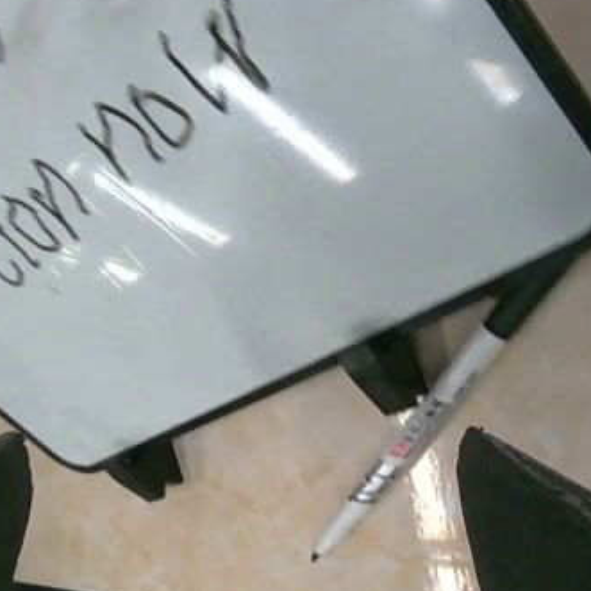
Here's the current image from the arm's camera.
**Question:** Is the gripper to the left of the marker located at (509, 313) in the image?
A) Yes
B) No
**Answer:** A)

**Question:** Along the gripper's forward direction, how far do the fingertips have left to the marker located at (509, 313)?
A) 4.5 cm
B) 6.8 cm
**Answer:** B)

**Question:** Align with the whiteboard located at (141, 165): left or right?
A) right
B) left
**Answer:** B)

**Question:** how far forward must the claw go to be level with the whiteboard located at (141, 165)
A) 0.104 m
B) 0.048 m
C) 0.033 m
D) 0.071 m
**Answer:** A)

